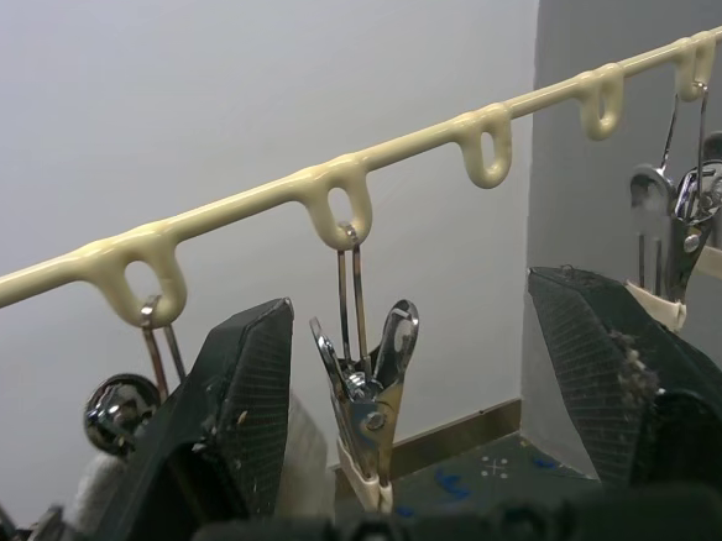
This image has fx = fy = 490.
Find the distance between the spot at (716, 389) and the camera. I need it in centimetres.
That's 6 cm.
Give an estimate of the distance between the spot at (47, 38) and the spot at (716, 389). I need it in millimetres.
Roughly 694 mm.
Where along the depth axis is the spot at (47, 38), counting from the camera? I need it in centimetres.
The camera is 55 cm from the spot at (47, 38).
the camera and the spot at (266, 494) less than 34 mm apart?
No.
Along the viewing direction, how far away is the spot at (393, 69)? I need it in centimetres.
Around 70 cm.
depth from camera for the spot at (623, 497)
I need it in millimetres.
Around 53 mm.
